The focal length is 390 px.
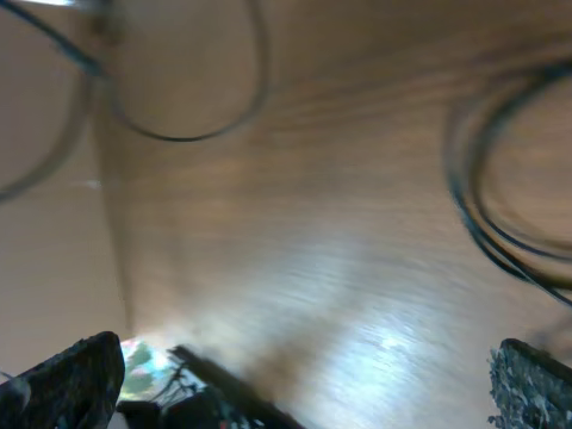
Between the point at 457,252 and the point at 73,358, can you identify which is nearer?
the point at 73,358

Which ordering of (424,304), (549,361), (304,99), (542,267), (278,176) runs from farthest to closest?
1. (278,176)
2. (304,99)
3. (424,304)
4. (542,267)
5. (549,361)

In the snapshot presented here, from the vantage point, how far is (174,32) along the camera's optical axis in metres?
0.510

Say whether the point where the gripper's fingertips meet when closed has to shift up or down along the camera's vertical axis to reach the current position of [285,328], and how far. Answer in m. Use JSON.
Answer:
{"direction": "down", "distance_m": 0.088}

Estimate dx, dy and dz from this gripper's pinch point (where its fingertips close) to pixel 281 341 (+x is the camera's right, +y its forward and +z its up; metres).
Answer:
(-0.010, 0.335, -0.106)

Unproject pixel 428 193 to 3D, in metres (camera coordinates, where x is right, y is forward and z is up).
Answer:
(0.093, 0.247, 0.014)

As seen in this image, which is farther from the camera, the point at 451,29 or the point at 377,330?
the point at 377,330

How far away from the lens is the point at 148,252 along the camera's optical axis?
773 mm

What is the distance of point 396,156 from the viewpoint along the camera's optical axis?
26.3 centimetres

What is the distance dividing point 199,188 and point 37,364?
27.14 inches

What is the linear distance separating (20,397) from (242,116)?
370mm

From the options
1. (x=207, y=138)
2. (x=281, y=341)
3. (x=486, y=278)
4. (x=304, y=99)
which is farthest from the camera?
(x=207, y=138)

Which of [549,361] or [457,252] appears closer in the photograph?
[549,361]

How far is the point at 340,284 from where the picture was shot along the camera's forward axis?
0.333 metres

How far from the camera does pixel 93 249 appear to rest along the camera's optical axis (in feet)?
3.211

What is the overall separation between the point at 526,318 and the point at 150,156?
0.605m

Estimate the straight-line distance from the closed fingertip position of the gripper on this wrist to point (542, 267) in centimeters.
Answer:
16.7

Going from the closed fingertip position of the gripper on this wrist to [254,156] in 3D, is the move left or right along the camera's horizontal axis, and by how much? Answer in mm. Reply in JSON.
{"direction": "left", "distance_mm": 38}

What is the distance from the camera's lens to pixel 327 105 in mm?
308

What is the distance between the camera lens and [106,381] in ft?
0.298

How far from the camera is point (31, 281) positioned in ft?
2.974

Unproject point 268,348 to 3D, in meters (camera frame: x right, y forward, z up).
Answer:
(-0.019, 0.455, -0.157)

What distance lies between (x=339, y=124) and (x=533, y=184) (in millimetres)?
149

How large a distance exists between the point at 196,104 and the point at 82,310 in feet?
2.307

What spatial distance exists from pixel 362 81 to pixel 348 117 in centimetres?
2.9

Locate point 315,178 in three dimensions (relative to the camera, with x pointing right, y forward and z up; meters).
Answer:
(0.026, 0.335, 0.031)

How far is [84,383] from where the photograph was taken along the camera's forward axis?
3.22 inches
